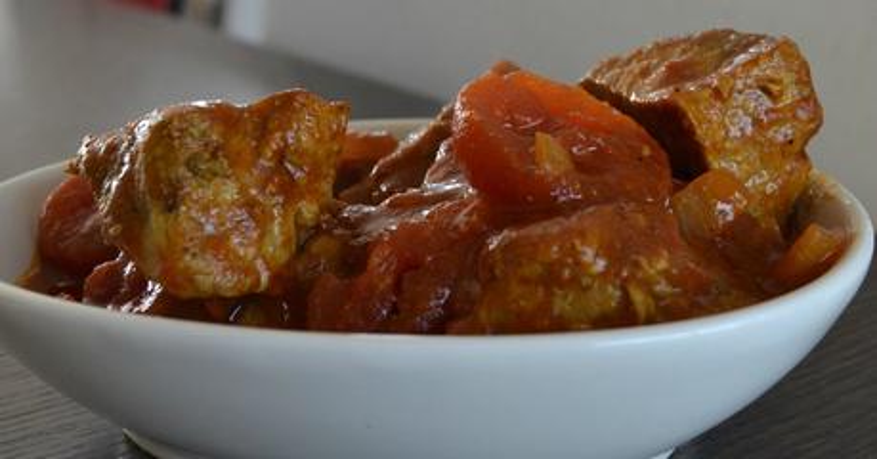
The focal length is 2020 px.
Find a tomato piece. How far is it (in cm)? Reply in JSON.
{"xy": [551, 138], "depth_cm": 34.3}
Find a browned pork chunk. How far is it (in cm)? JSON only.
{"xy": [216, 190], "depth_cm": 33.2}
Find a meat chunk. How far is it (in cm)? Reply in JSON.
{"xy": [597, 276], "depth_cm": 31.5}
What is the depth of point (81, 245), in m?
0.383
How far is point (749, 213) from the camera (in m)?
0.361
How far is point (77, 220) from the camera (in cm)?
39.0
